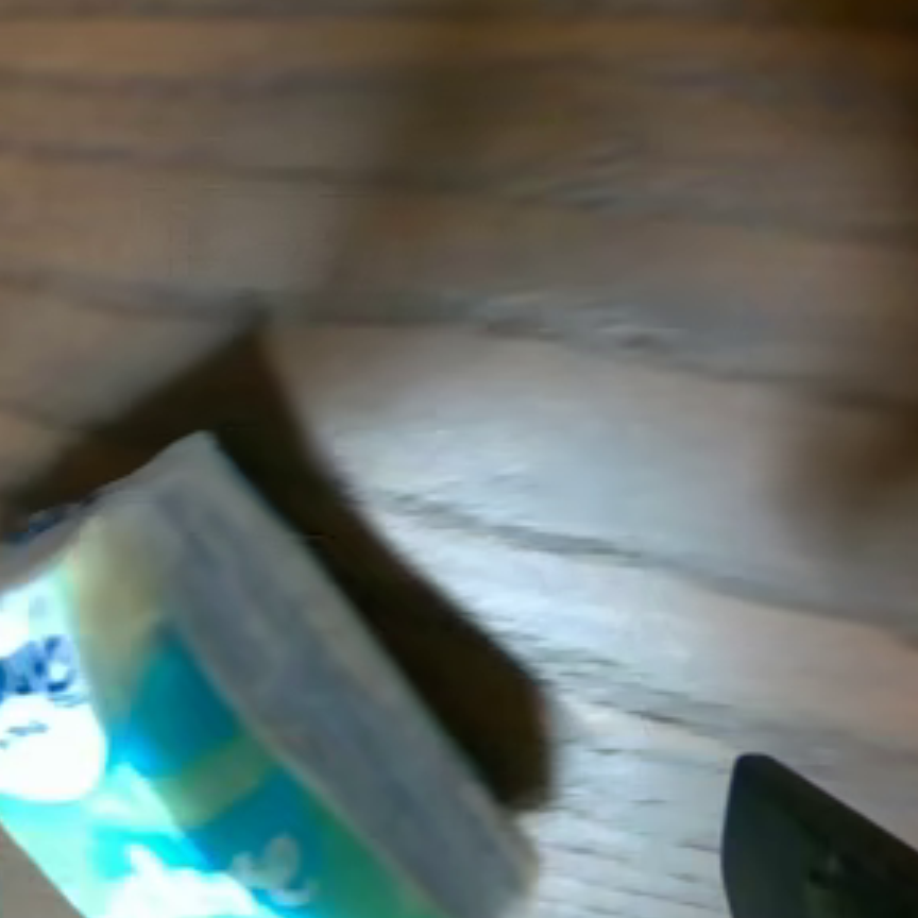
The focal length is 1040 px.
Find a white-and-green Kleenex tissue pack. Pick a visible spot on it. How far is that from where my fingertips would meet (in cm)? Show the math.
Where the fingertips would meet: at (323, 868), depth ≈ 9.5 cm
White-and-green Kleenex tissue pack: at (148, 683), depth ≈ 10.8 cm
Forward = object depth - fingertip depth = 10.8 - 9.5 = 1.3 cm
Right of the fingertips ≈ -1.8 cm
Down from the fingertips ≈ -1.5 cm
Distance = √(forward² + right² + down²) = √(1.3² + (-1.8)² + (-1.5)²) = 2.7 cm
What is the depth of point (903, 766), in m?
0.118
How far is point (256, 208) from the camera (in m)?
0.112
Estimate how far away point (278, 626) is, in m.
0.120
